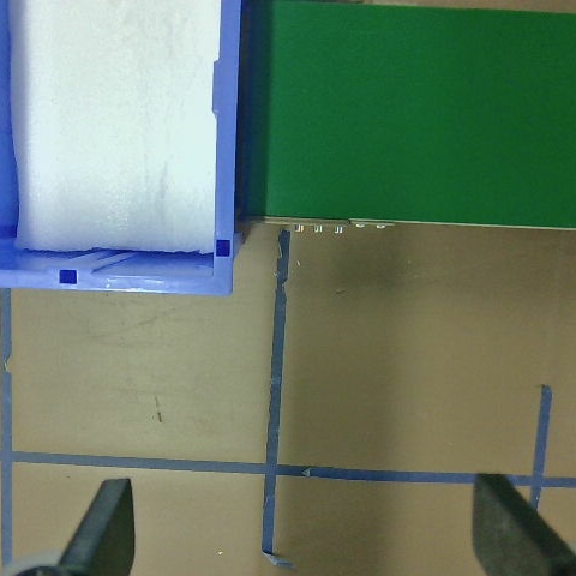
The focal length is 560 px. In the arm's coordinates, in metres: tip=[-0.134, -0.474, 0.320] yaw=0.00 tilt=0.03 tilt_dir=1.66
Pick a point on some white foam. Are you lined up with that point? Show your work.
White foam: pixel (114, 125)
Going straight down, the gripper lands at: (273, 324)
Offset right in the picture ≈ -0.120 m
Offset up in the picture ≈ 0.165 m
Picture right, in the arm's axes = (cos(yaw), sin(yaw)) = (cos(0.00), sin(0.00)) = (1.000, 0.000)
Picture up, in the arm's axes = (-sin(yaw), cos(yaw)) = (0.000, 1.000)
Move = offset right × picture right + offset up × picture up = -0.120 × (1.000, 0.000) + 0.165 × (0.000, 1.000) = (-0.120, 0.165) m
New position = tip + move = (-0.134, -0.474) + (-0.120, 0.165) = (-0.254, -0.309) m
Length of the move = √((-0.120)² + 0.165²) = 0.204 m
Lined up (within 0.02 m)? 0.204 ≥ 0.02, so no
